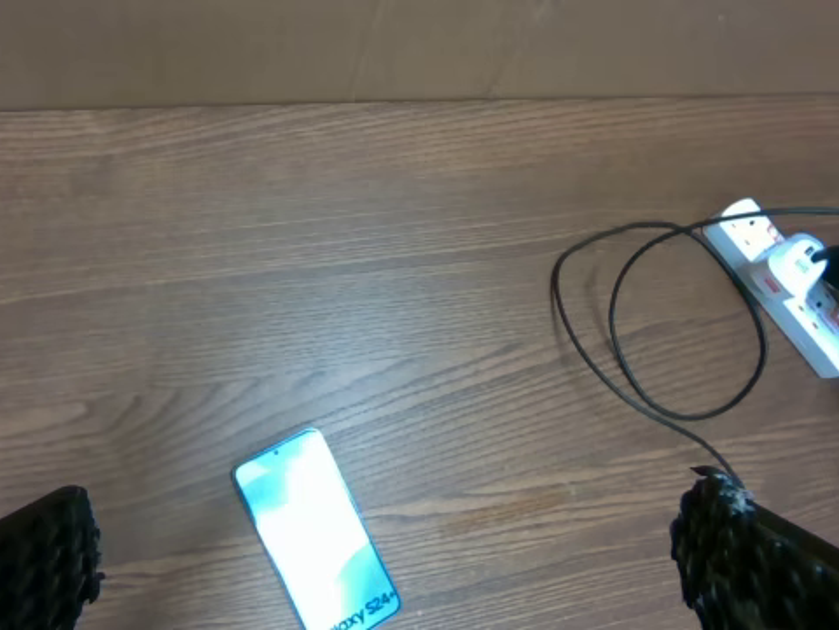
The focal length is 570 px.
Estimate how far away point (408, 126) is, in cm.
56.2
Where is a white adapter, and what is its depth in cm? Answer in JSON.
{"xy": [771, 261], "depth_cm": 55.6}
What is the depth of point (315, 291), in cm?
49.9
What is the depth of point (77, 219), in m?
0.470
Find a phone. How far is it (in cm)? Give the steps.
Location: (296, 497)
Endpoints: (271, 561), (359, 519)
Size in the image = √((359 − 271)² + (561 − 519)²) = 98 px
Actual size ≈ 7.4 cm
Depth = focal length × actual size / size in the image = 570 × 7.4 / 98 = 43.0 cm
